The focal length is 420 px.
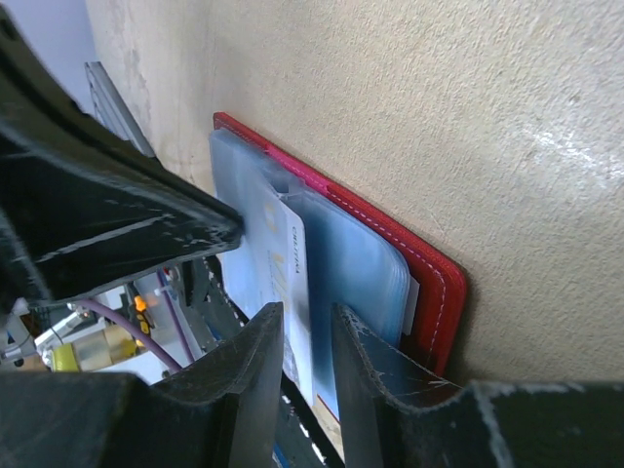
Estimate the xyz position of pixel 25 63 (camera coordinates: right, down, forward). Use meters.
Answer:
(-0.099, -0.059, 0.146)

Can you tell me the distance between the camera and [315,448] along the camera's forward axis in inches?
8.56

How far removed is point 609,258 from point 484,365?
0.142ft

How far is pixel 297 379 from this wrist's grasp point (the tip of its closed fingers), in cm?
4.2

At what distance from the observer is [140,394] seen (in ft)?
0.113

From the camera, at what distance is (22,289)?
15.9 centimetres

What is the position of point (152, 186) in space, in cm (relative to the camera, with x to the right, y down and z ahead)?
(-6.1, -1.8, 16.2)

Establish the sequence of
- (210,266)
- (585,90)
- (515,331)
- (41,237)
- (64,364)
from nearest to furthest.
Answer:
(585,90), (515,331), (41,237), (210,266), (64,364)

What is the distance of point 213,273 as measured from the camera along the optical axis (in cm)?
30.4

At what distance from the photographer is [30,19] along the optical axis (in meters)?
0.507

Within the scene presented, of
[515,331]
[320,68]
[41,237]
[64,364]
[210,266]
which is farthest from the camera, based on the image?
[64,364]

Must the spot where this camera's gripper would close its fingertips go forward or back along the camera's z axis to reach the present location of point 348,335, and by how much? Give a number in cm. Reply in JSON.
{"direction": "back", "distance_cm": 4.1}

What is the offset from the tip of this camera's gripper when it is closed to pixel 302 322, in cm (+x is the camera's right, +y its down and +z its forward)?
(-0.1, 0.4, 0.4)

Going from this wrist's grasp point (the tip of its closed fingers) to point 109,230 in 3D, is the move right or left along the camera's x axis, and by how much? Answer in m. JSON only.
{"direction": "left", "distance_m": 0.077}

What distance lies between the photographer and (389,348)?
0.097m

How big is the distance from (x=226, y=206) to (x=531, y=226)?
0.134 meters

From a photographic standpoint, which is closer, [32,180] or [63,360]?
[32,180]

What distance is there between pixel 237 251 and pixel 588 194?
157 millimetres

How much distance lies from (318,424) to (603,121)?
0.192 meters

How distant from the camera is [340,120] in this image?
128mm

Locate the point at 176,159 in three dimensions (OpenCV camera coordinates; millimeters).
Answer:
(-101, -55, 316)

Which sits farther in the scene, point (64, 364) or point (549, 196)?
point (64, 364)

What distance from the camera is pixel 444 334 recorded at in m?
0.105

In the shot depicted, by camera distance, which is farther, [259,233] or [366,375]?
[259,233]

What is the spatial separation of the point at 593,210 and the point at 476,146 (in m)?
0.026

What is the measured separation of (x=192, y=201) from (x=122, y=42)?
0.272m

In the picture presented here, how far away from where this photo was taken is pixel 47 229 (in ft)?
0.522
